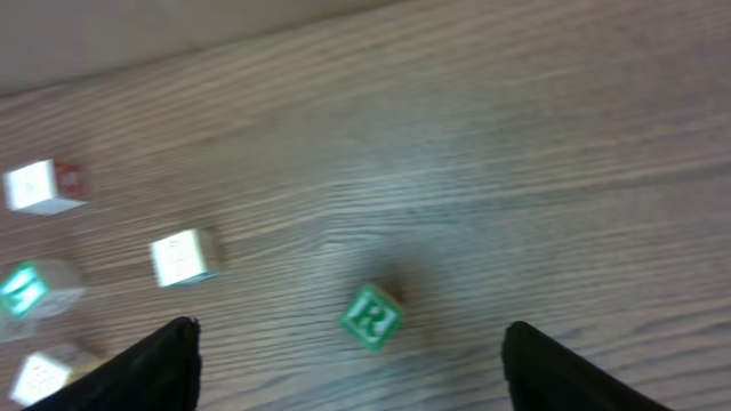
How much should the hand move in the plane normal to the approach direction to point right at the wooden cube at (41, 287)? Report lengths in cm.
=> left 21.7 / down 8.3
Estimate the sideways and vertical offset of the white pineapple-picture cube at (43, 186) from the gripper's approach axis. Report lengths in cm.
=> left 22.7 / down 2.6
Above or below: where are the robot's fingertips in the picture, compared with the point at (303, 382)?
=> Above
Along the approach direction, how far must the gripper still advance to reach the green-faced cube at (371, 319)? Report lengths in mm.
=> 98
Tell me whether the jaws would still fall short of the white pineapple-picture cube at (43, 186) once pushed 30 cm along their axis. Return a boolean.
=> False
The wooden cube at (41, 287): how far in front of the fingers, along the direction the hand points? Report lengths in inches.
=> 5.1
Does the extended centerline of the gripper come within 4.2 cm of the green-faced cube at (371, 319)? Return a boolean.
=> False
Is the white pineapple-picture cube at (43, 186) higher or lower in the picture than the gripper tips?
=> Higher
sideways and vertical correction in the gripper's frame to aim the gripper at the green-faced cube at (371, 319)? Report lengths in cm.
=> right 0.5 / down 8.1
